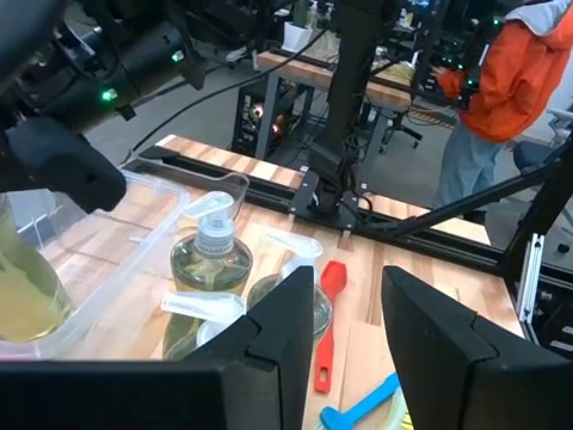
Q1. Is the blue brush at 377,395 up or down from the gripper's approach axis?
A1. Down

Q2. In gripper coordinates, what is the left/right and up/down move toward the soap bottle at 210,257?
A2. Left: 8.7 centimeters, then down: 6.7 centimeters

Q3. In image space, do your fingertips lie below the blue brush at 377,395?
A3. No

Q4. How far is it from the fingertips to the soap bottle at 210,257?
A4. Around 19.3 centimeters

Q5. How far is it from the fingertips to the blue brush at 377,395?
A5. Around 39.9 centimeters

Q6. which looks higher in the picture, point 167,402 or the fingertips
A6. The fingertips

